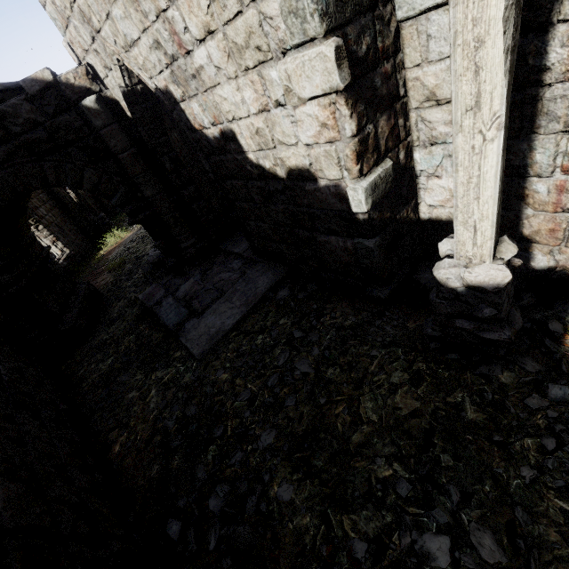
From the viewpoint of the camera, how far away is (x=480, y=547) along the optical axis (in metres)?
1.97

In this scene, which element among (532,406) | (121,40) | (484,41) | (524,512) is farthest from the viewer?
(121,40)

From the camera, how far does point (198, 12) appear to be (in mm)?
2934

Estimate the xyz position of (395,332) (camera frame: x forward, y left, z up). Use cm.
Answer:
(368, -143, -63)

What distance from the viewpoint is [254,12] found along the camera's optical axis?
2533 mm

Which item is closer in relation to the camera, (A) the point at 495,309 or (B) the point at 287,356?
(A) the point at 495,309

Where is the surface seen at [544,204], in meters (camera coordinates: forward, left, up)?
(3.02, -2.76, 0.85)

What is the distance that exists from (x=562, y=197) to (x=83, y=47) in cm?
767

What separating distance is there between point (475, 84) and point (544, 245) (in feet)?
8.46

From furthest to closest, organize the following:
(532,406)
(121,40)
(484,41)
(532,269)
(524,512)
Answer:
(121,40) → (532,269) → (532,406) → (524,512) → (484,41)

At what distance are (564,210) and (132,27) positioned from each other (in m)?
5.68

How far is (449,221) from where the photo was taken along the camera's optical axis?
153 inches

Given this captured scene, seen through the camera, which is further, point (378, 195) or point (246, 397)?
point (246, 397)

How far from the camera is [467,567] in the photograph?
1942mm

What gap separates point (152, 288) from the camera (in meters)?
7.21

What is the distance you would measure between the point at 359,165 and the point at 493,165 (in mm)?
1293

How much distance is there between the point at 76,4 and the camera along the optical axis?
171 inches

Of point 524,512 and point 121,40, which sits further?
point 121,40

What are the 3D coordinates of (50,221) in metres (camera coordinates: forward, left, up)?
(14.06, 11.58, 3.10)

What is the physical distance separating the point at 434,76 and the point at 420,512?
4009 mm

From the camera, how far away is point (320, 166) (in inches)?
128

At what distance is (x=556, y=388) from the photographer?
2547 mm

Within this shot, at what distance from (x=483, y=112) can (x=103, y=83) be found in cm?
669
